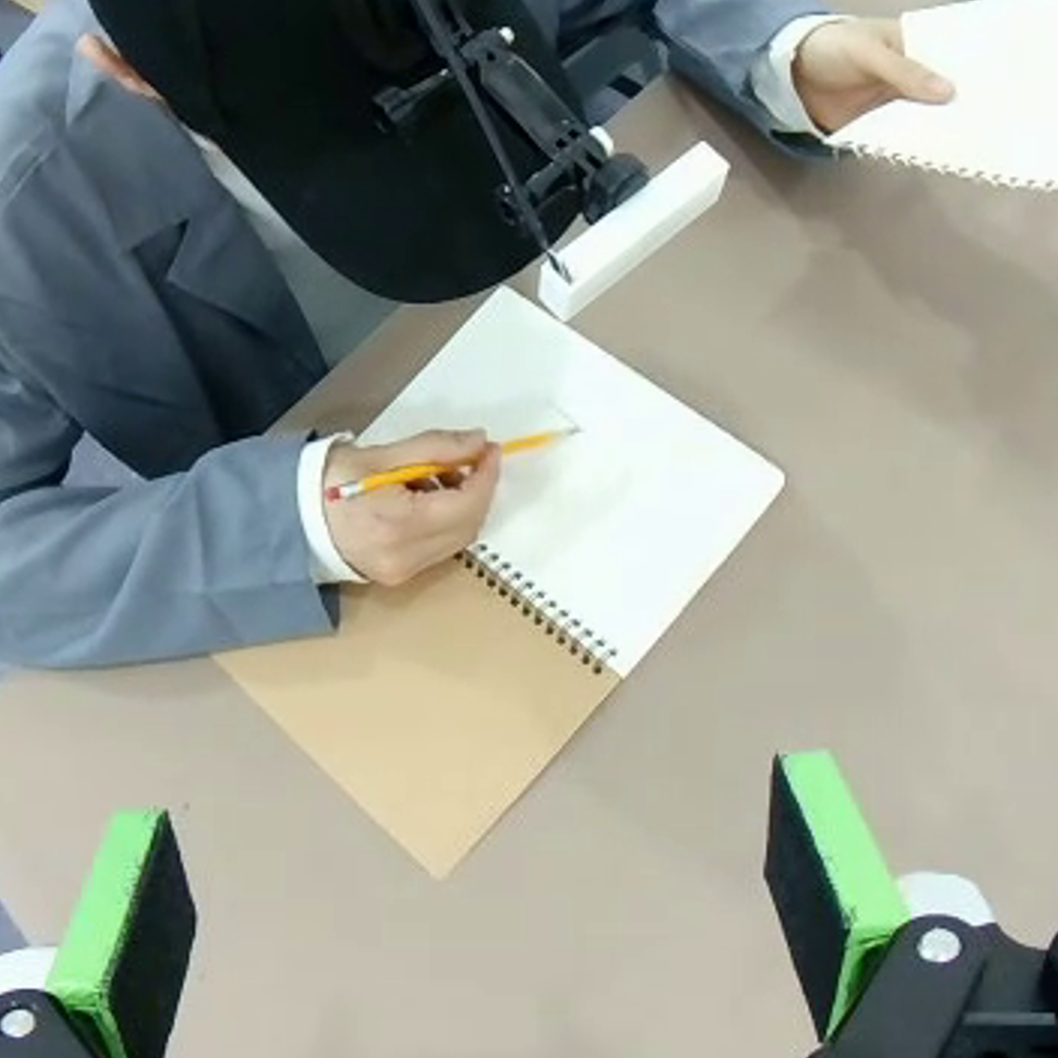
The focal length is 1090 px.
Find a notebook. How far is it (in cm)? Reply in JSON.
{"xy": [452, 683], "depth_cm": 56.6}
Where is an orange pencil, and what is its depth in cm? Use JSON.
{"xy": [545, 437], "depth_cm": 59.8}
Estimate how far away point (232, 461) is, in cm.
57.7
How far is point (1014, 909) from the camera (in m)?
0.445
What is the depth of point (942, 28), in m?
0.464
